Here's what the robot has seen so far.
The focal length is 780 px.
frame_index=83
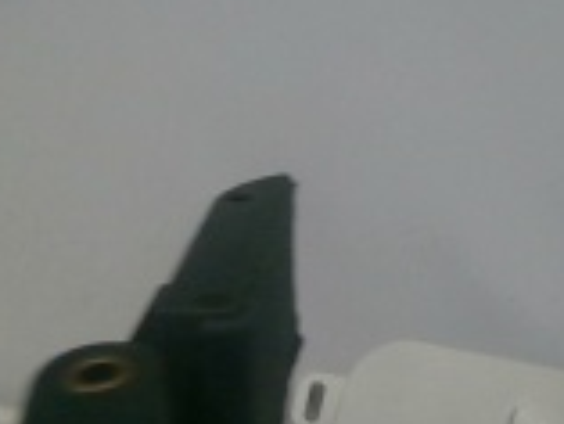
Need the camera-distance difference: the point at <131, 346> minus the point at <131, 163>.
around -18 cm
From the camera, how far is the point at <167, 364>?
around 7 cm
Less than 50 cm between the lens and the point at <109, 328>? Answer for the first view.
yes
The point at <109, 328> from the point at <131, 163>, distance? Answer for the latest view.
around 6 cm
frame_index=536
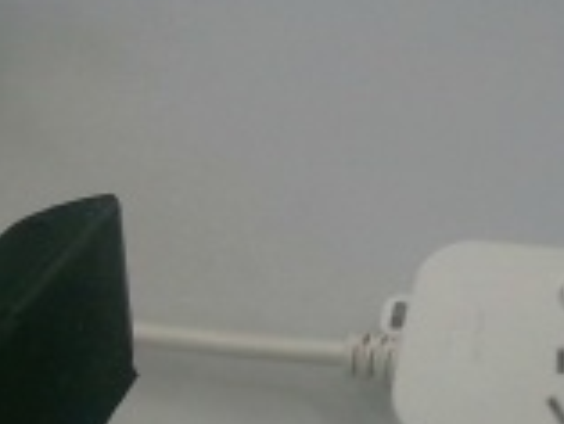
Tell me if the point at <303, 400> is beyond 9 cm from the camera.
yes
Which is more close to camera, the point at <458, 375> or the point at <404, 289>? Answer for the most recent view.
the point at <458, 375>
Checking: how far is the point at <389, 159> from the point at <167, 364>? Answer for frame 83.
around 19 cm
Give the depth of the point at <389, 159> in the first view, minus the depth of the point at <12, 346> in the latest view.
19 cm
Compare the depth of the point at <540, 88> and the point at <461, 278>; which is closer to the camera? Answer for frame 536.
the point at <461, 278>
